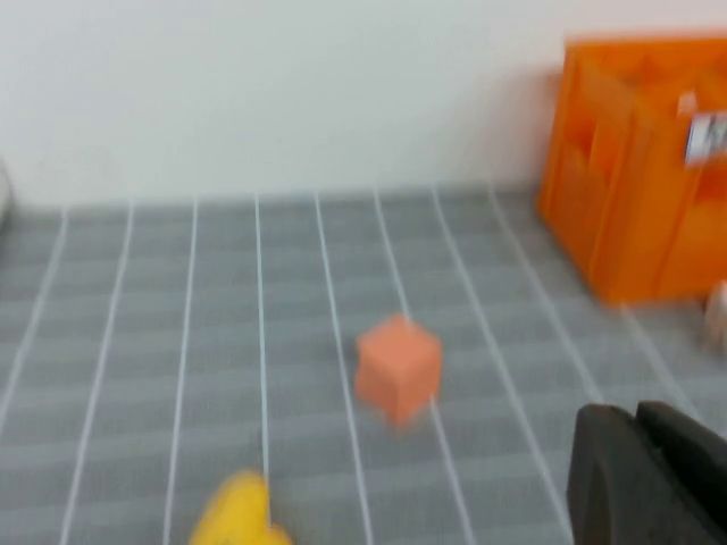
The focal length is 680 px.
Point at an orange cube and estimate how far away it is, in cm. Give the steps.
Location: (398, 366)
Endpoints: (368, 404), (425, 330)
Size in pixels = √((425 − 368)² + (404 − 330)²) = 93 px
Real size ≈ 5.6 cm
Depth = focal length × real size ÷ size in pixels = 680 × 5.6 ÷ 93 = 40.9 cm
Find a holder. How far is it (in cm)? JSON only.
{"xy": [637, 169], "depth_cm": 42.2}
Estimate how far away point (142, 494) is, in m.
0.36
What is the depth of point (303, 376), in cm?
42.5
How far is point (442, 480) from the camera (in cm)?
36.6
